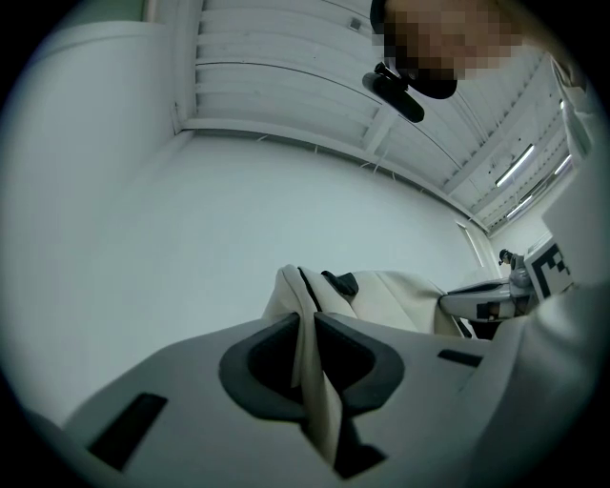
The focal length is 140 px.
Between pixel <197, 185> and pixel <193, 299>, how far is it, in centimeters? Roughly 65.7 centimeters in a straight line.
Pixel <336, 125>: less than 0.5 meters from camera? no
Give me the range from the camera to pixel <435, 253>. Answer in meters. The camera is 1.084 meters from pixel <435, 253>.
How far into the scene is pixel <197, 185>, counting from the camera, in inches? Looks like 27.9 inches.
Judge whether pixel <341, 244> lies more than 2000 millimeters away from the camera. no
